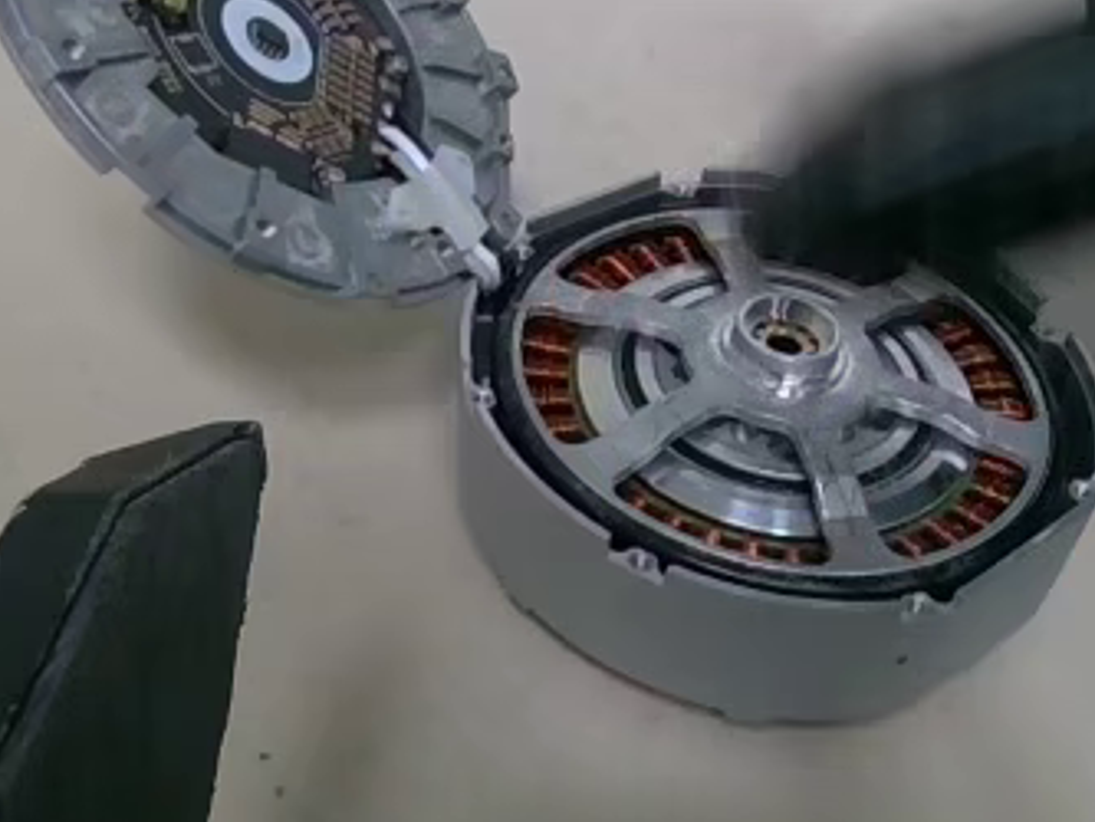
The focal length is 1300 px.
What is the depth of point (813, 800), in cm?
15.7
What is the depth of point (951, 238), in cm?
17.8
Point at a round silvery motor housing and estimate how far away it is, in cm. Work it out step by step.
Location: (787, 494)
Edges: (464, 347), (1059, 567)
Size in pixels = √((1059 − 464)² + (567 − 347)²) = 634 px
Physical size ≈ 8.2 cm
Depth = focal length × physical size / size in pixels = 1300 × 8.2 / 634 = 16.8 cm
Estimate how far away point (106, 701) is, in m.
0.070
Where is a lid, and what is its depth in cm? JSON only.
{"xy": [225, 18], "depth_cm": 17.8}
